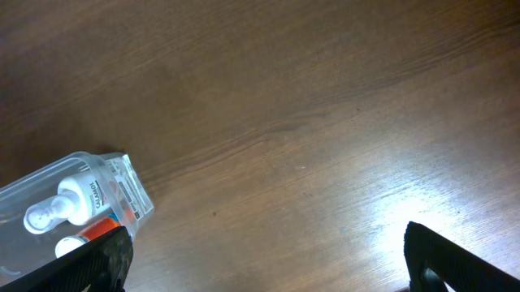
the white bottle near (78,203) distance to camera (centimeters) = 30.9
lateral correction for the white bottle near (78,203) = left
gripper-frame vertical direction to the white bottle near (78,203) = down
